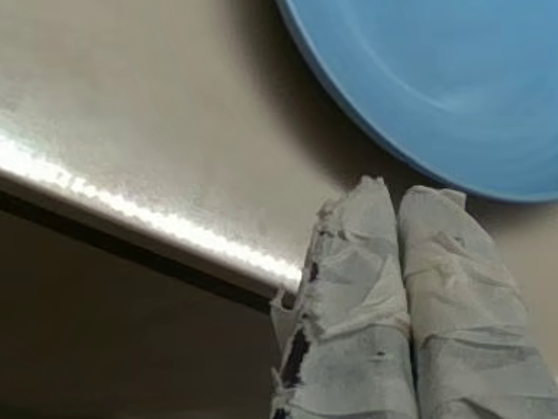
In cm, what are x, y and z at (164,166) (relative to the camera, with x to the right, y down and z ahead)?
(-3.7, -1.4, 30.9)

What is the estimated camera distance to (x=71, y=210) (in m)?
0.297

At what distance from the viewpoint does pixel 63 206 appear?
29.6cm

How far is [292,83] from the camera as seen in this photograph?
33.7cm

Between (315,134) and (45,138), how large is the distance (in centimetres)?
9.5

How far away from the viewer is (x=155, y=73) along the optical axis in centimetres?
31.5

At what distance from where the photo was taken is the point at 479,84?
1.206 feet

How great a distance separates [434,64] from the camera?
1.181 feet

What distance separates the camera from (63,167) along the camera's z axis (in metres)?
0.294

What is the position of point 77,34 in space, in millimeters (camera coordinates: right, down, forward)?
(-63, -55, 305)

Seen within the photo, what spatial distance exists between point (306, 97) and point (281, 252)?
0.190 ft

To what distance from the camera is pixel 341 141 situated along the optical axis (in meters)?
0.341

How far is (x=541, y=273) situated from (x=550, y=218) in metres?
0.024

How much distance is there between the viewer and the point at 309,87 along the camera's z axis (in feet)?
1.115

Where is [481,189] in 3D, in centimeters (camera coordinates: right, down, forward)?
(7.2, -0.7, 33.1)
